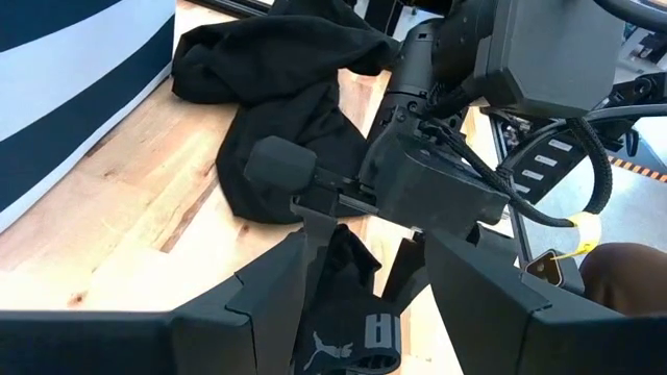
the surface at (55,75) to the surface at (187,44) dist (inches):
11.1
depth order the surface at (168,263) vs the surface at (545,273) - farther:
surface at (545,273)
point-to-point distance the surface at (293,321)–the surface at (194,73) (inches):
17.5
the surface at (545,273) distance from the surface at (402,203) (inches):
10.9
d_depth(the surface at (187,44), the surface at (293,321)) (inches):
16.4
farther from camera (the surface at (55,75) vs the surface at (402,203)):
surface at (55,75)
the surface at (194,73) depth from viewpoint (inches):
17.6
